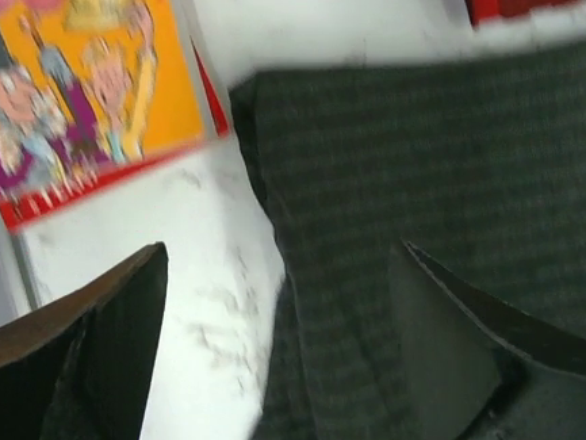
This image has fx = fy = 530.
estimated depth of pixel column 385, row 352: 26 centimetres
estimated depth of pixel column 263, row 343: 28 centimetres
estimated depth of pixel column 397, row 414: 27 centimetres
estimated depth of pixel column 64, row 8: 23 centimetres
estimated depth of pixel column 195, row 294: 28 centimetres
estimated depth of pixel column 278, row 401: 28 centimetres
